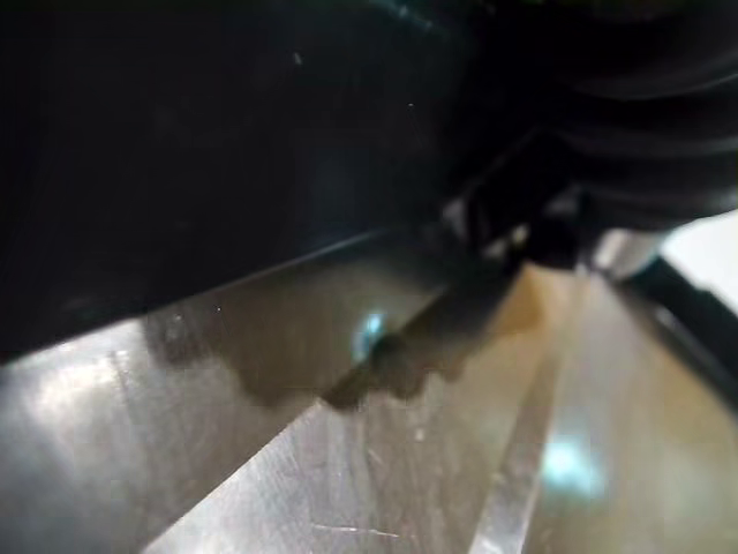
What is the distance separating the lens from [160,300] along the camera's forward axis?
0.212 ft

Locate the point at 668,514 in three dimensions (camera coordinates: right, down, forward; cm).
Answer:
(8.0, 6.3, 9.7)

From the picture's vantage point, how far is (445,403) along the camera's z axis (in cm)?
8.6

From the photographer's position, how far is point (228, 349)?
0.065 metres

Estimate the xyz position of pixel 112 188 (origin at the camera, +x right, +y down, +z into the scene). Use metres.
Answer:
(-0.071, -0.026, 0.091)

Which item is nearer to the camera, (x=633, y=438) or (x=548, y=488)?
(x=548, y=488)

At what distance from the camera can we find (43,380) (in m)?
0.084

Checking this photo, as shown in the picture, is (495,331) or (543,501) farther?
(495,331)

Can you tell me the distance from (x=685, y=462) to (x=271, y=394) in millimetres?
136

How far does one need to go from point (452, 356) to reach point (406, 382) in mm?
18

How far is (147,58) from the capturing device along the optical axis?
3.05 inches

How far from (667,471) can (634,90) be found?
0.408 feet

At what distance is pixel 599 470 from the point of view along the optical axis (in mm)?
97

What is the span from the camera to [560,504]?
0.277 ft

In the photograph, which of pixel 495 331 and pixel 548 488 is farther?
pixel 495 331

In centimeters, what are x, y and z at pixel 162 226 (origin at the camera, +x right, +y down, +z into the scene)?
(-6.4, -1.8, 10.0)

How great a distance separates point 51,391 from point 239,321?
0.206 feet

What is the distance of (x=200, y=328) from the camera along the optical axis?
65mm

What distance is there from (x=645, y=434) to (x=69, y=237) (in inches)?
7.19

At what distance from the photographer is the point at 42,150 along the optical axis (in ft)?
0.133

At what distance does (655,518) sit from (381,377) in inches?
3.37
